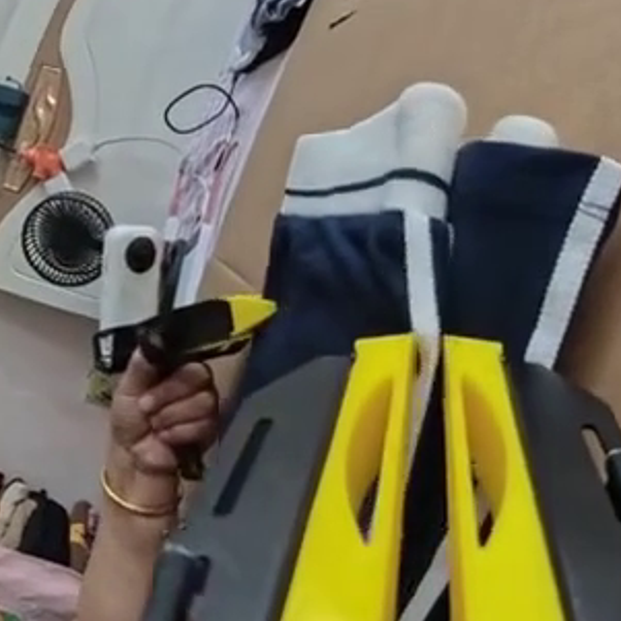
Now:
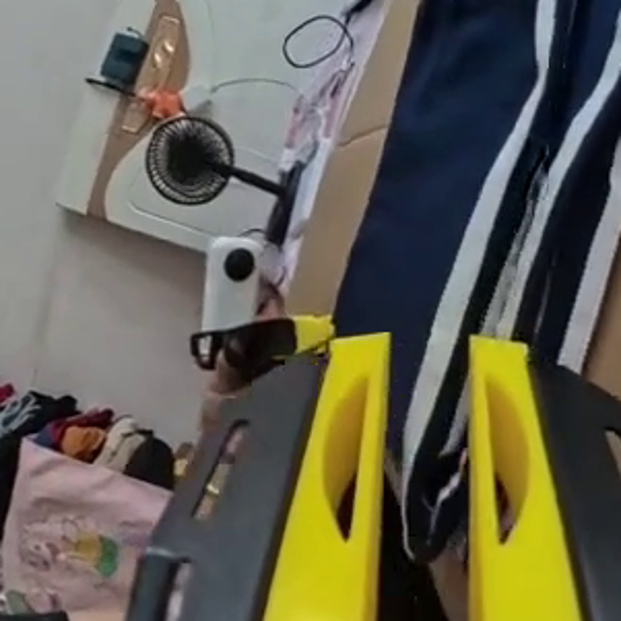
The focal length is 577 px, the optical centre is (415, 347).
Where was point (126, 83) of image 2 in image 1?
[7, 138]
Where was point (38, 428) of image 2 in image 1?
out of view
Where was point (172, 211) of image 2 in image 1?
[50, 288]
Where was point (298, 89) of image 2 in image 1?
[182, 151]
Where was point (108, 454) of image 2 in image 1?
[1, 527]
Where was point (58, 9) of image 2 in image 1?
out of view
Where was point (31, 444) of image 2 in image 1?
out of view
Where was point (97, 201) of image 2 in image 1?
out of view
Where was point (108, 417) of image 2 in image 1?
out of view
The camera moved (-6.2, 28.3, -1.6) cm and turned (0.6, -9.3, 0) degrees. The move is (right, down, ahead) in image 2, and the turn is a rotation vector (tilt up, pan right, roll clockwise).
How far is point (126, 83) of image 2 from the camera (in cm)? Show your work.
In image 1: (7, 138)
Lens distortion: too large to triangulate
Estimated depth ~ 189.7 cm
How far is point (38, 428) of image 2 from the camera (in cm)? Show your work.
In image 1: out of view, so can't triangulate
Estimated depth ~ 196.4 cm
